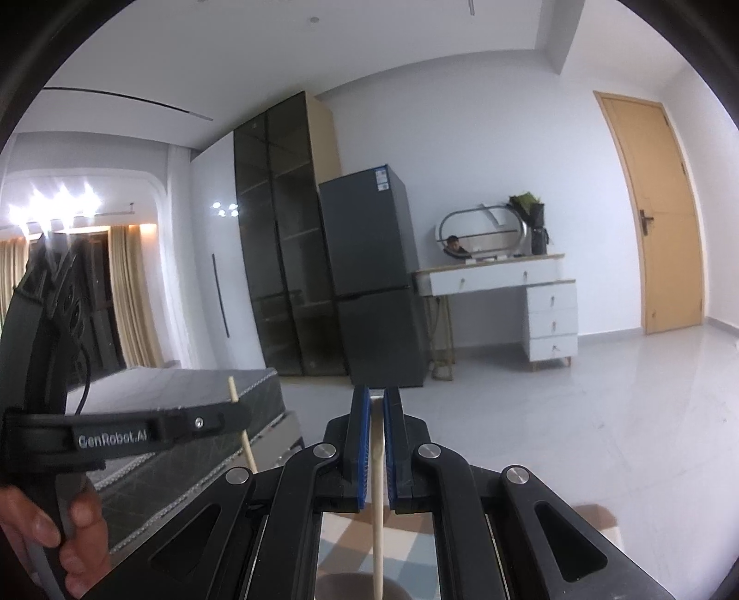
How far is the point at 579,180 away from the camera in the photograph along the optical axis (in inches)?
61.55

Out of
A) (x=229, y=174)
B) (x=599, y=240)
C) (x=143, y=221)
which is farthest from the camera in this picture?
(x=143, y=221)

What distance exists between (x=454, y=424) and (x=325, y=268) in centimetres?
127.3

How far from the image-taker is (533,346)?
1.557 m

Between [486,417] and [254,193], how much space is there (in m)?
2.230

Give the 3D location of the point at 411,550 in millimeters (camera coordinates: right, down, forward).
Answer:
(54, 360, 334)

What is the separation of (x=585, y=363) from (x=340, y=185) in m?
1.992

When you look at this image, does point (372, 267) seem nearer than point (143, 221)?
Yes

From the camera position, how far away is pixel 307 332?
204.8 centimetres

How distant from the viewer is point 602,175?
1480 mm

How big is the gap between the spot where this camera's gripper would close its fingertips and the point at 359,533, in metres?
0.418

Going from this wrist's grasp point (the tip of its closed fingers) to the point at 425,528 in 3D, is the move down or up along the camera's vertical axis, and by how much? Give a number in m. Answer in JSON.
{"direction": "down", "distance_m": 0.311}

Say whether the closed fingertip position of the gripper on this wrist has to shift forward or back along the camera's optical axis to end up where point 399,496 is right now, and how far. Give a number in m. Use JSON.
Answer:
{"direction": "back", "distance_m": 0.064}

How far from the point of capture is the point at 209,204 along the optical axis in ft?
7.040

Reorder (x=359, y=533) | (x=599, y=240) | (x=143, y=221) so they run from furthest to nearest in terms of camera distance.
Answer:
(x=143, y=221) → (x=599, y=240) → (x=359, y=533)

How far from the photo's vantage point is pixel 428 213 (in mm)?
2016

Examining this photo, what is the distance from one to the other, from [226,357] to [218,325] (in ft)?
1.014

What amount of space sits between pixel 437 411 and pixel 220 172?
8.505 ft

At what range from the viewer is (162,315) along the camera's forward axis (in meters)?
3.203

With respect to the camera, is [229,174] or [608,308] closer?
[608,308]

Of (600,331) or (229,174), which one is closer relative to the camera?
(600,331)

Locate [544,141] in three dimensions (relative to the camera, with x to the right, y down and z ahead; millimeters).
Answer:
(1287, -1376, 1584)

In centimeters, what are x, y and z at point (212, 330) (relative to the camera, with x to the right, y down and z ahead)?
(-157.6, 9.4, 240.3)

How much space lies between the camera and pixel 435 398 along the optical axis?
160.1 cm

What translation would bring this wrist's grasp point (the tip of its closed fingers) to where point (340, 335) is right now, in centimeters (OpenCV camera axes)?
(-25.8, 6.7, 183.2)

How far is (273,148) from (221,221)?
79.7cm

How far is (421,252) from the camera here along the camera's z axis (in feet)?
6.890
